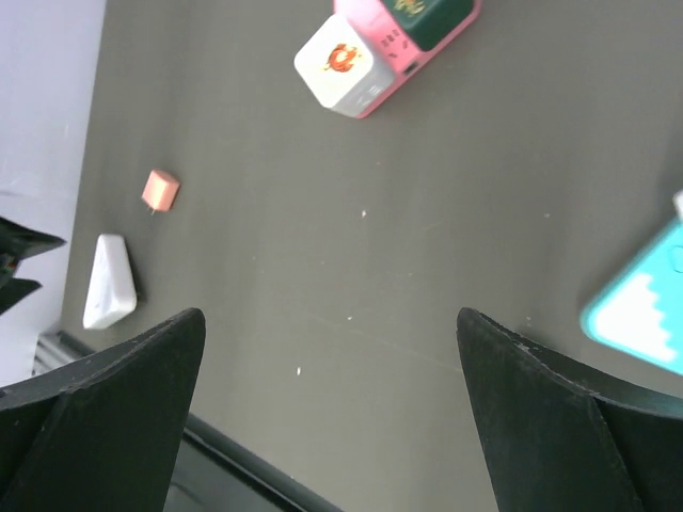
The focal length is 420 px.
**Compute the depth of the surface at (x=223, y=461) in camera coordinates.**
52.4 cm

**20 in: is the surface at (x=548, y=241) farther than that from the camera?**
no

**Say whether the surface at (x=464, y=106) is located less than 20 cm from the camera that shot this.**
no

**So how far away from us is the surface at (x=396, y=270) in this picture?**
40.2 cm

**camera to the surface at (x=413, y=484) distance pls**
38.5 cm

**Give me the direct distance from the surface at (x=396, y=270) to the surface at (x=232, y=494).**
34.5 cm

